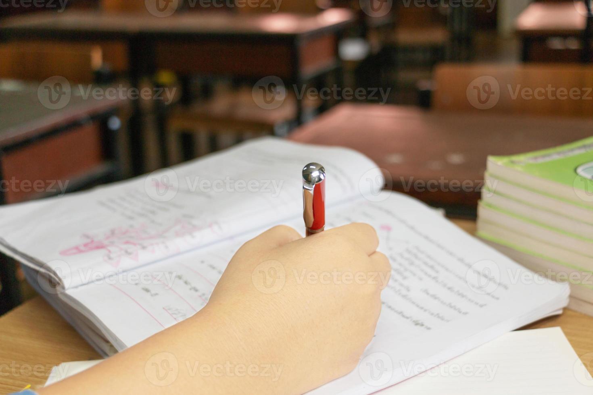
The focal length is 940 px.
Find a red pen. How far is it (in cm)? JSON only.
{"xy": [314, 198], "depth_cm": 52.9}
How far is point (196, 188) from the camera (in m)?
0.727
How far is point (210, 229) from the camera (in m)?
0.652
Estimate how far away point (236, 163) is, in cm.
78.1
